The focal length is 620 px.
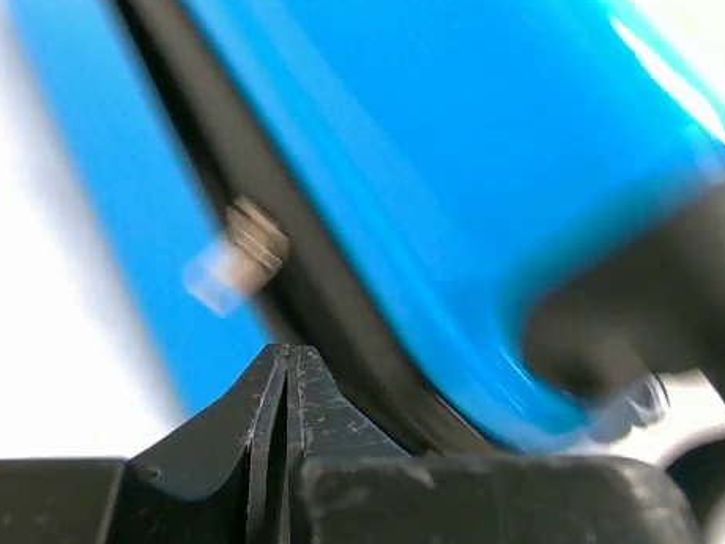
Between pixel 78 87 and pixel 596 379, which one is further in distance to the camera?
pixel 78 87

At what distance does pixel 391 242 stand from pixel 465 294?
0.084 ft

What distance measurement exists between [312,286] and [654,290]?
0.311 feet

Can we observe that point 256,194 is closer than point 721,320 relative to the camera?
No

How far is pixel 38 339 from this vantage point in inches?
10.02

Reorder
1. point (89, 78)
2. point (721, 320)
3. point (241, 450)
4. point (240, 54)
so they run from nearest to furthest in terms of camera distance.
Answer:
point (241, 450), point (721, 320), point (240, 54), point (89, 78)

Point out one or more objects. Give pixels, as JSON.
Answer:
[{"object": "black zipper band", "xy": [174, 60]}]

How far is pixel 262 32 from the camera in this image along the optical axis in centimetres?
19.5

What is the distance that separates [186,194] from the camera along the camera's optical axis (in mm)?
229

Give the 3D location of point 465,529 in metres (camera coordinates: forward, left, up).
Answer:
(0.031, -0.005, -0.013)

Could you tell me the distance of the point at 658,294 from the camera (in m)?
0.160

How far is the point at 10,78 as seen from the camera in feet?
1.070

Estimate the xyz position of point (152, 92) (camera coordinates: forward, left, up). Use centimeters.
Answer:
(23.1, 8.0, 6.9)

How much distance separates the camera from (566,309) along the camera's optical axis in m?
0.169

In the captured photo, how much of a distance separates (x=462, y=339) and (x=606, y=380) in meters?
0.039

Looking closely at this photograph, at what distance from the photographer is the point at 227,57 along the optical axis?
0.200 meters

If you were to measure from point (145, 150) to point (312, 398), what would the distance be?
175 mm

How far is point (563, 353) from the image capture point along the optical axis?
0.171 metres
